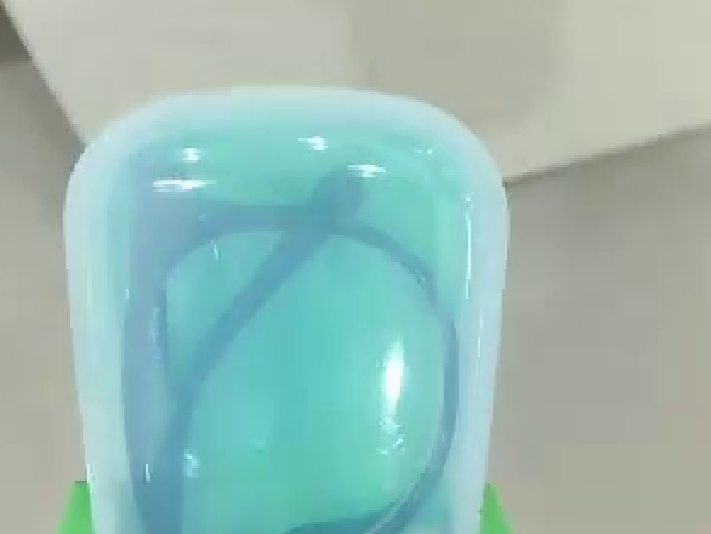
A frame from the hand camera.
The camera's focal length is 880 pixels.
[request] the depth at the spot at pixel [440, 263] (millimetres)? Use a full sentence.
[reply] The spot at pixel [440, 263] lies at roughly 111 millimetres from the camera.
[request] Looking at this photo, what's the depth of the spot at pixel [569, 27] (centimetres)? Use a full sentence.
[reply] The estimated depth of the spot at pixel [569, 27] from the camera is 27.5 centimetres.
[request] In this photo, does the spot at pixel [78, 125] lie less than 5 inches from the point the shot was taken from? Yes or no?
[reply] no
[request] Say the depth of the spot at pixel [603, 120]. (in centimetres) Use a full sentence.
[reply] Looking through the camera, the spot at pixel [603, 120] is about 30.6 centimetres away.
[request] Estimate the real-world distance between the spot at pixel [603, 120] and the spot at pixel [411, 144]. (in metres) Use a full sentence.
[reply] Taking depth into account, the spot at pixel [603, 120] and the spot at pixel [411, 144] are 0.216 metres apart.
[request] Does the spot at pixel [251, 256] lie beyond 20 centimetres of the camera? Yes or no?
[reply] no
